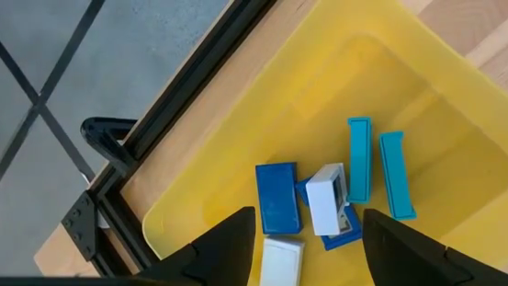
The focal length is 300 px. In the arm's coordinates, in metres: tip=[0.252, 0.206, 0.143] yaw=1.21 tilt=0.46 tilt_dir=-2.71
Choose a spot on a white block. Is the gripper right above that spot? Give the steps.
White block: pixel (282, 249)
Going straight down, the gripper lands at: (341, 195)
Error right in the picture ≈ -0.059 m
Error up in the picture ≈ -0.056 m
Picture right, in the arm's axes = (cos(yaw), sin(yaw)) = (cos(1.21), sin(1.21)) = (0.353, 0.936)
Picture up, in the arm's axes = (-sin(yaw), cos(yaw)) = (-0.936, 0.353)
Move = error right * picture right + error up * picture up = -0.059 * (0.353, 0.936) + (-0.056) * (-0.936, 0.353) = (0.032, -0.075) m
Goal = tip + move = (0.252, 0.206) + (0.032, -0.075) = (0.284, 0.131) m
Length of the move = sqrt(0.032^2 + (-0.075)^2) = 0.082 m
Lined up (within 0.02 m)? 0.082 >= 0.02, so no
